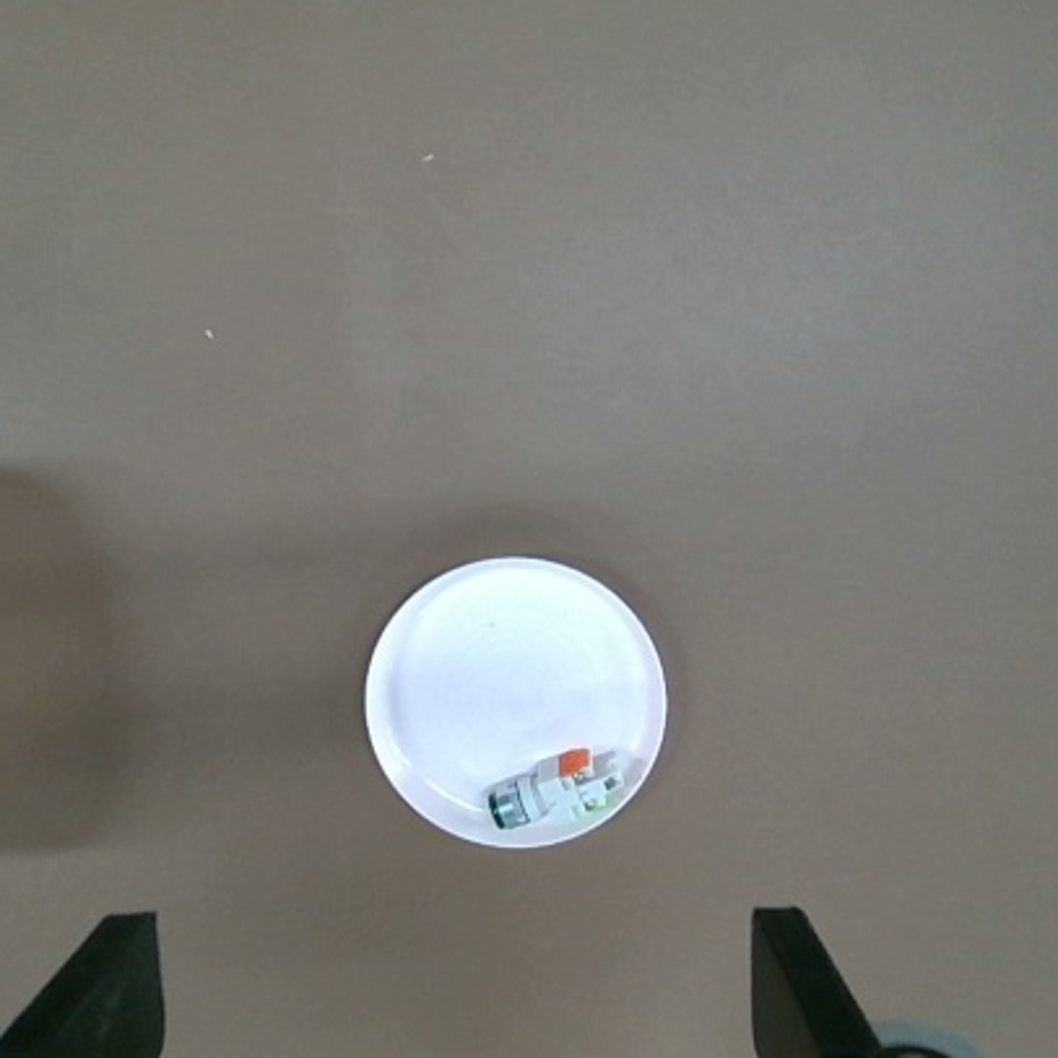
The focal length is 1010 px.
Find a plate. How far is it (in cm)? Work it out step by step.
Pixel: (513, 661)
Edges: (367, 701), (664, 701)
Size in the image = 664 − 367 = 297 px
Actual size ≈ 18.3 cm
Depth = focal length × actual size / size in the image = 1010 × 18.3 / 297 = 62.2 cm
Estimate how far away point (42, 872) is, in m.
0.67
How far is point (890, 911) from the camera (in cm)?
64.4
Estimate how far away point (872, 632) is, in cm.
61.8
